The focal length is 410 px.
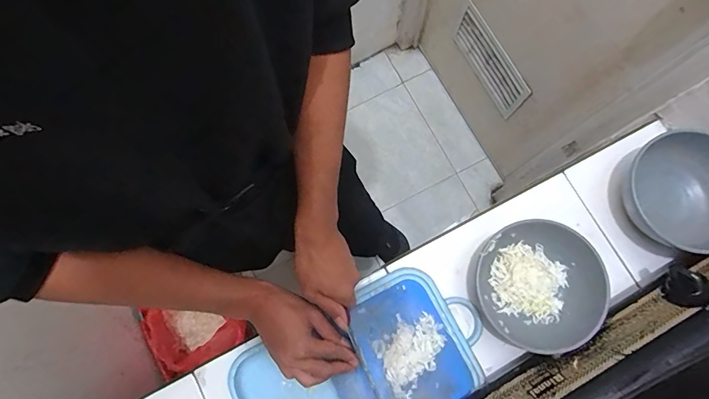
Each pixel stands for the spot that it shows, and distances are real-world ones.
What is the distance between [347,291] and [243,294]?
12.1 centimetres

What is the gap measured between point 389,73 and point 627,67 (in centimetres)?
85.2

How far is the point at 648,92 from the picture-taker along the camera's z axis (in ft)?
2.324

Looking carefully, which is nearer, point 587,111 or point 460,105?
point 587,111

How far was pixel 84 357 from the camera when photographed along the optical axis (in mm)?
832

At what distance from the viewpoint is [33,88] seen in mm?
317

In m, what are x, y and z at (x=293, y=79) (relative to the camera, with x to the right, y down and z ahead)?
(-0.052, -0.102, 0.346)

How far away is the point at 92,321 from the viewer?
0.905 m

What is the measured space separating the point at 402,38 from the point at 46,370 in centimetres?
133.3

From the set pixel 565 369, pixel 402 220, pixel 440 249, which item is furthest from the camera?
pixel 402 220

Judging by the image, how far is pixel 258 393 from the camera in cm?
53.2

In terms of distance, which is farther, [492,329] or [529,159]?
[529,159]

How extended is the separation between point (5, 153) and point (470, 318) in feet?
1.754

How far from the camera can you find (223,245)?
0.477m

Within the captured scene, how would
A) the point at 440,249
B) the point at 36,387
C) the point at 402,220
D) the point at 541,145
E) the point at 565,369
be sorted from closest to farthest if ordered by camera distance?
the point at 565,369 < the point at 440,249 < the point at 36,387 < the point at 541,145 < the point at 402,220

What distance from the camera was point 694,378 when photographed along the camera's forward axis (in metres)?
0.444

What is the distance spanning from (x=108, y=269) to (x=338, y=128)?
0.850 ft

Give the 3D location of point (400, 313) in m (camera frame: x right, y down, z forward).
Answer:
(0.061, 0.151, 0.539)

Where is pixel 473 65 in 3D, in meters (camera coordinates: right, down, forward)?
(0.347, -0.389, 1.185)

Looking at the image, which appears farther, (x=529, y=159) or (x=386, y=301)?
(x=529, y=159)

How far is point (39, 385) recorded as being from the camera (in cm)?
70.5

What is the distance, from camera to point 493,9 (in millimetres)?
965

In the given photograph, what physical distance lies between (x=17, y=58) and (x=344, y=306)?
391 millimetres
